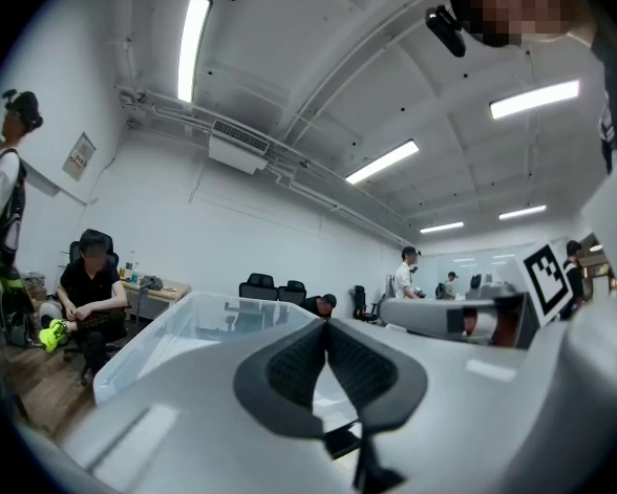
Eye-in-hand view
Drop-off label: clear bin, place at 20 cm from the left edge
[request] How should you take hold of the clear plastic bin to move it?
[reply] Grip it firmly by its rim.
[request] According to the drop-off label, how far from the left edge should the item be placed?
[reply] 20 cm
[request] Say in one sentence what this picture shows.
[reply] A wide-angle view past dark gripper jaws shows a white work surface with a clear plastic bin, in a bright room with several people and office chairs.
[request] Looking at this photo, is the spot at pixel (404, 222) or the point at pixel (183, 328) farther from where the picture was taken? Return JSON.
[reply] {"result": "spot at pixel (404, 222)"}
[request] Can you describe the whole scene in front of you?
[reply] You are in a white-walled room with long ceiling lights and an air conditioning unit mounted high on the wall. A person in dark clothes sits on the left, and other people stand or sit around the room near office chairs and tables. Your dark gripper jaws are in front, over a pale surface with a clear plastic bin and a black-and-white square marker nearby.
